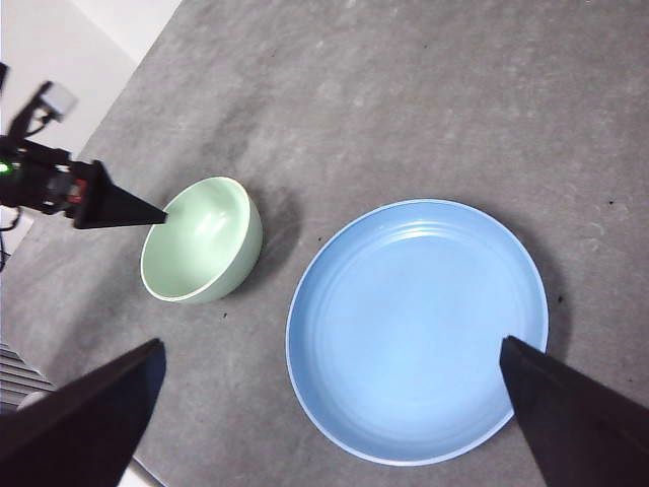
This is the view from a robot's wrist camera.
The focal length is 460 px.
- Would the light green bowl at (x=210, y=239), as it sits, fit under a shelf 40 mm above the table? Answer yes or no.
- No.
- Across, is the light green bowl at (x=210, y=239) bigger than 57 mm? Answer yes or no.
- Yes.
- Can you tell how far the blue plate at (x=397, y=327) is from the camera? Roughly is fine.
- About 359 mm from the camera.
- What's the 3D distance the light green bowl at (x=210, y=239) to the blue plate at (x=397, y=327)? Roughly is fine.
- 252 mm
